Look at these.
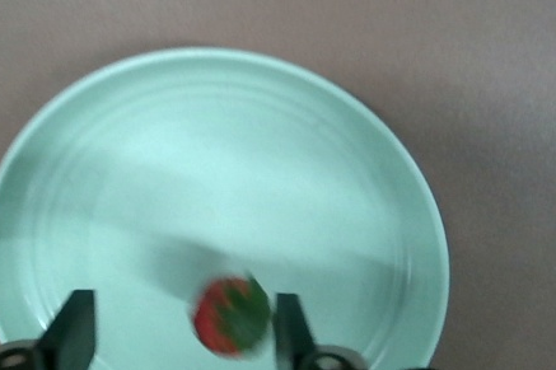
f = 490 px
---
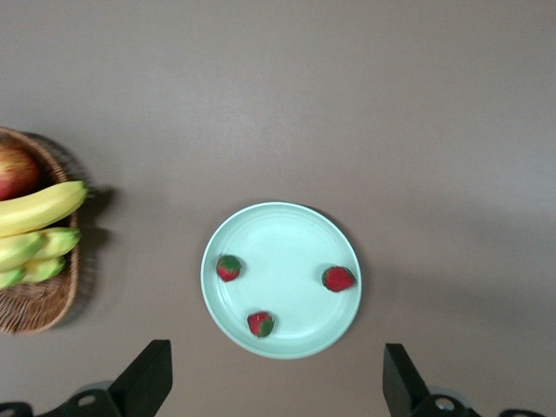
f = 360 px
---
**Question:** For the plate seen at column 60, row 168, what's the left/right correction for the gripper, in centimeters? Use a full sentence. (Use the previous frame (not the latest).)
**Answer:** The lateral move that lines the hand up with the plate seen at column 60, row 168 is 5.8 centimeters left.

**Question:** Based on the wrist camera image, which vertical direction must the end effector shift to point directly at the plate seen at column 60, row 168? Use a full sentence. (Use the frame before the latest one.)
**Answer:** Judging by the wrist camera, the tool tip reaches alignment with the plate seen at column 60, row 168 by moving up.

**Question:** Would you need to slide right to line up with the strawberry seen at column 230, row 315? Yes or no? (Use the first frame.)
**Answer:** Yes.

